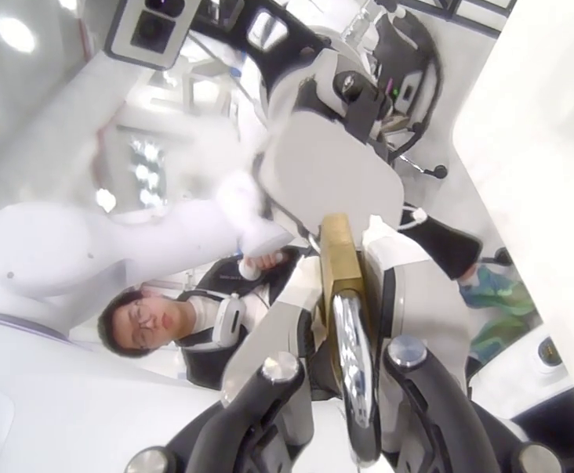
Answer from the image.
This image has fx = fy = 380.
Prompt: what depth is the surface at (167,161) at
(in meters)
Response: ~5.045 meters.

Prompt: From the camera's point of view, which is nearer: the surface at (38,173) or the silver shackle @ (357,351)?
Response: The silver shackle @ (357,351).

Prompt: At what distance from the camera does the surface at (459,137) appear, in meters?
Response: ~0.486 meters.

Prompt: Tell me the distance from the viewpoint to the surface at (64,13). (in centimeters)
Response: ~461.0 centimeters.

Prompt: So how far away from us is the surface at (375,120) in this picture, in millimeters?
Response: ~167 millimeters.

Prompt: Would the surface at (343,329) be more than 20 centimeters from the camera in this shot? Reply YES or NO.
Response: NO.

